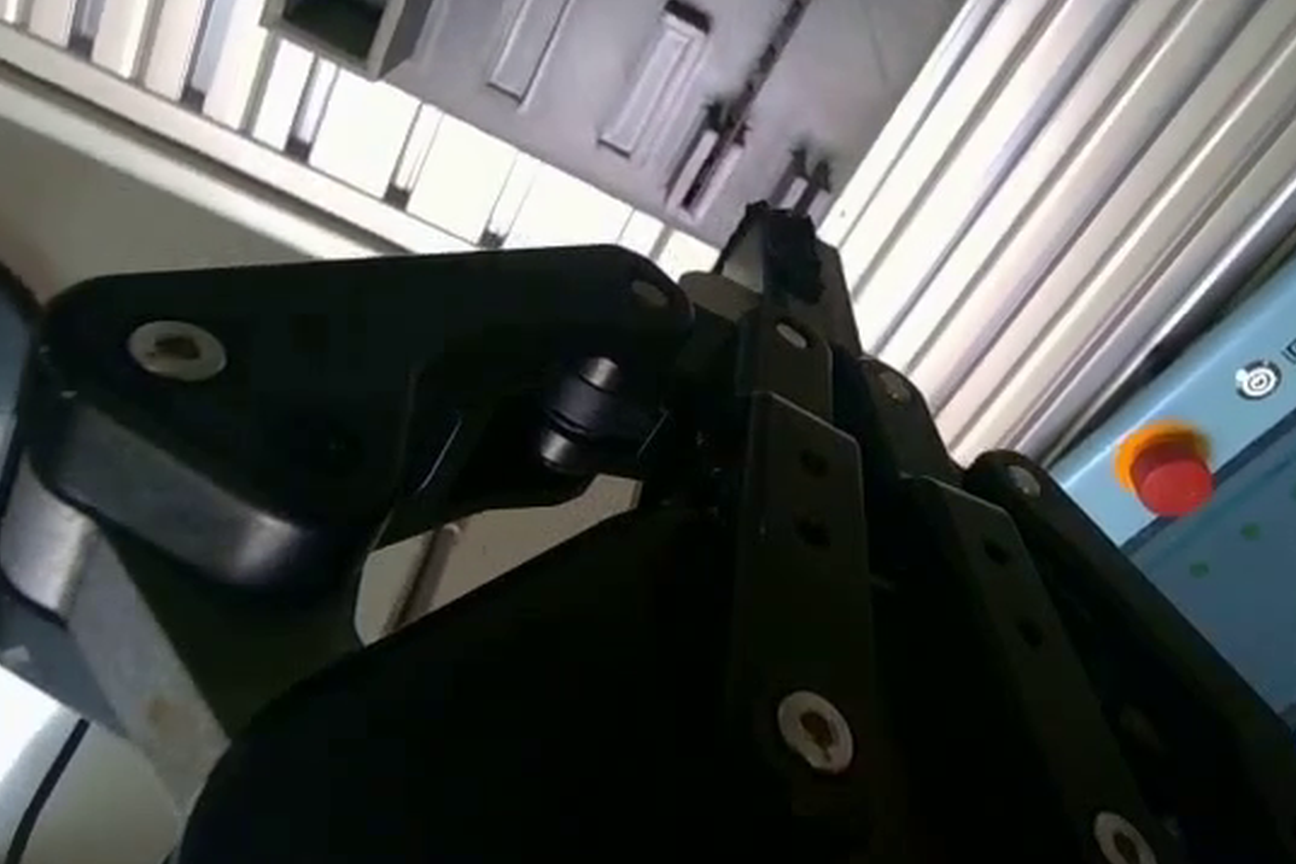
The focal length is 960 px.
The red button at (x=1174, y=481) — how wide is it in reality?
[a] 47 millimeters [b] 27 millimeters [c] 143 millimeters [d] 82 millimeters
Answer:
b
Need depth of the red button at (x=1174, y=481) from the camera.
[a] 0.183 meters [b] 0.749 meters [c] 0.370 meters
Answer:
c
